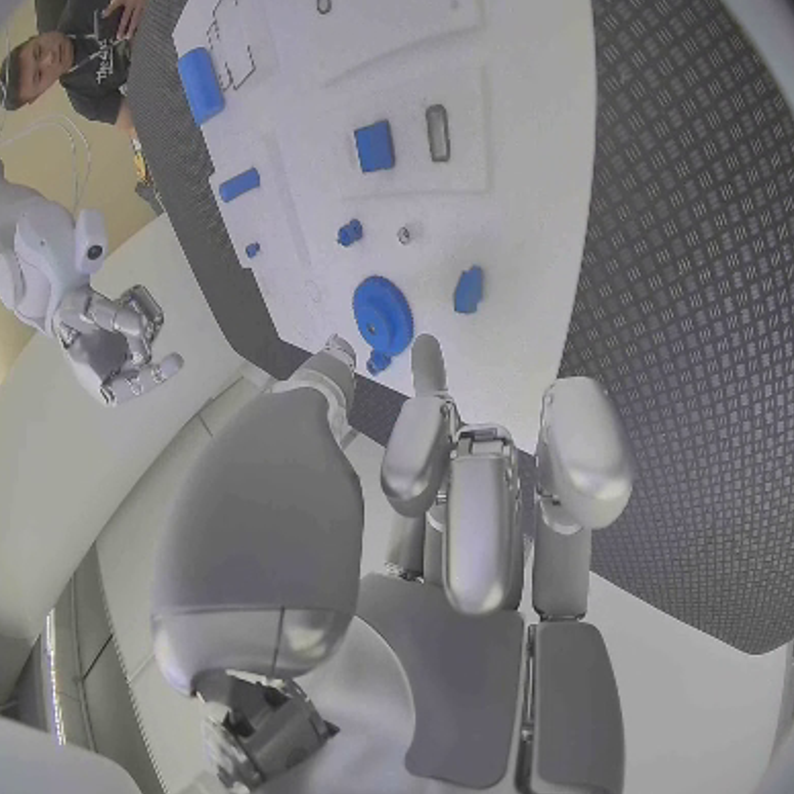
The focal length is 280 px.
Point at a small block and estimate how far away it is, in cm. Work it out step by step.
Position in the image: (375, 144)
Endpoints: (371, 124), (379, 171)
Span in pixels = √((379 - 371)² + (171 - 124)²) = 48 px
Real span ≈ 2.2 cm
Depth = focal length · real span / span in pixels = 280 · 2.2 / 48 = 12.8 cm
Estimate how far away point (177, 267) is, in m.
1.080
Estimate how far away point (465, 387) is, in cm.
22.4
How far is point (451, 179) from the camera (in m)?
0.126
